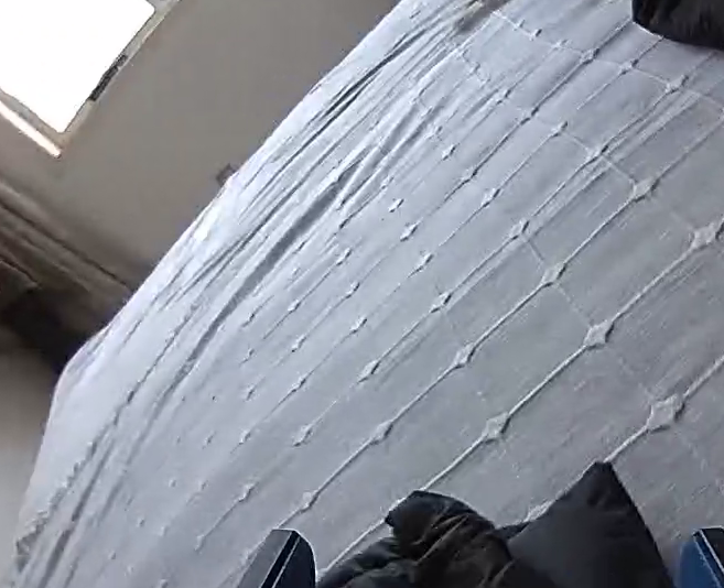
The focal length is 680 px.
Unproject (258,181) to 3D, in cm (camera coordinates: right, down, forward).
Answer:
(-18.1, -19.3, 115.1)

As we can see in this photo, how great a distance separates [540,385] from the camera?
30.4cm

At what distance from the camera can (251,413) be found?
571 mm

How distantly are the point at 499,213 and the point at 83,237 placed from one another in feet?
7.338

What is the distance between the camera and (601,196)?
35.9cm

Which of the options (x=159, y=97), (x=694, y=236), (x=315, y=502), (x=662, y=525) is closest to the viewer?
(x=662, y=525)

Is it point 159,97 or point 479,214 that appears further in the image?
point 159,97

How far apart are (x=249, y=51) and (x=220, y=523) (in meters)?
1.936

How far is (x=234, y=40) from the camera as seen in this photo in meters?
2.129

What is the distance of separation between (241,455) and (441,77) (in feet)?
1.524

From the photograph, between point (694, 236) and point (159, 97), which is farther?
point (159, 97)

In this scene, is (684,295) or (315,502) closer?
(684,295)

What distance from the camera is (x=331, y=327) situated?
1.766ft

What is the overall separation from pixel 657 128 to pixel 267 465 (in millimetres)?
350

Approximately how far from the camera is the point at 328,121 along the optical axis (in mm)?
1027

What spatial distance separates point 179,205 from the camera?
92.21 inches

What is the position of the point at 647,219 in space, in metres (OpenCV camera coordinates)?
(0.139, -0.039, 0.315)

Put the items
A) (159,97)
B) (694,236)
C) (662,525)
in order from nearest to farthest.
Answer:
(662,525), (694,236), (159,97)

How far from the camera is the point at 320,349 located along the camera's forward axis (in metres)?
0.532

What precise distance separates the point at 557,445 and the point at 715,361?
77 millimetres

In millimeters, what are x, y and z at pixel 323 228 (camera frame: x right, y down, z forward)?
(-41, -69, 715)

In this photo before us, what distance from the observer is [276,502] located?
44.3 centimetres

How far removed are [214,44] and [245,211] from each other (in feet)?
4.290
